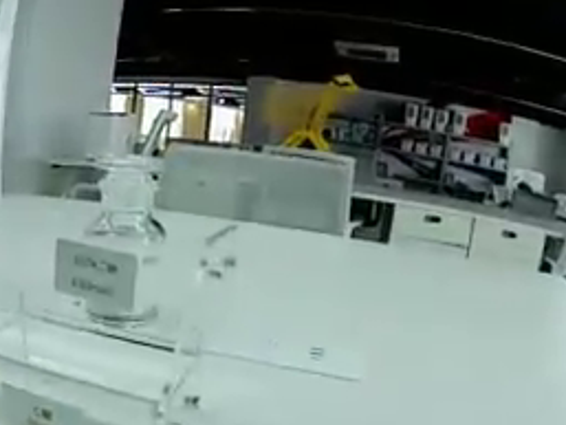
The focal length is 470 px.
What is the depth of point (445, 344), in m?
0.438
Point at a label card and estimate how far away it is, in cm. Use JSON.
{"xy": [93, 274], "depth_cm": 23.0}
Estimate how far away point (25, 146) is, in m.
2.646
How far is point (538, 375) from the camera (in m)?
0.379
